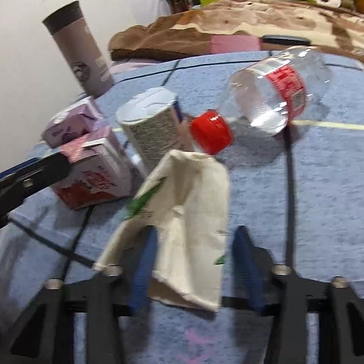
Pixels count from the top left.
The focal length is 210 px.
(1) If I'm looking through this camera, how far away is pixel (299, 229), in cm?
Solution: 11.1 centimetres
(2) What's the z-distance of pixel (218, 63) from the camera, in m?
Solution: 0.282 metres
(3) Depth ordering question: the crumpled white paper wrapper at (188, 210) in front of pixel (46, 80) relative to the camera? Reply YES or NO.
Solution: YES
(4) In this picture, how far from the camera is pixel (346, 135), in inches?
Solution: 5.4 inches
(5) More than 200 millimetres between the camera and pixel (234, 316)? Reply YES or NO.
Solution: NO
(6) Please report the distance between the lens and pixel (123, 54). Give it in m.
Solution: 0.531 metres
